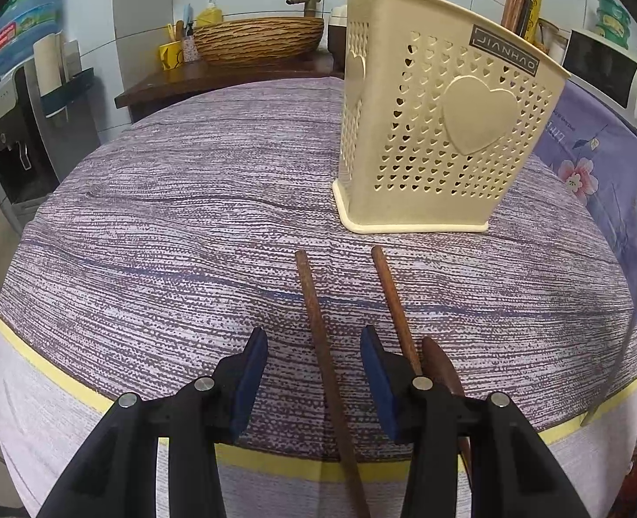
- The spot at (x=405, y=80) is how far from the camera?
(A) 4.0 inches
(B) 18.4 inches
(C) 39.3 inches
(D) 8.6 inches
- A
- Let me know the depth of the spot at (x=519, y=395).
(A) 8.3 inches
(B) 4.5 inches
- B
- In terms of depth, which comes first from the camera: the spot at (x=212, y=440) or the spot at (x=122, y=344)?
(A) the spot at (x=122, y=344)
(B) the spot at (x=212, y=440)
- B
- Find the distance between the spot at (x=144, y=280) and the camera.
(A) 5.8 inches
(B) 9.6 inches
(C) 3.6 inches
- A
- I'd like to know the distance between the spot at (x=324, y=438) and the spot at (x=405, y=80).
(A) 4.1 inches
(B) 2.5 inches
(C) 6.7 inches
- C
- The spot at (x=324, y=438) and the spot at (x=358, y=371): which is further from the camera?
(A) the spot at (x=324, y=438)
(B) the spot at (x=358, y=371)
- B
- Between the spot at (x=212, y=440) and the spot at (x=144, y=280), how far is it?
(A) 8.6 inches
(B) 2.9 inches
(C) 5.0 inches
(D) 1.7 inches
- C
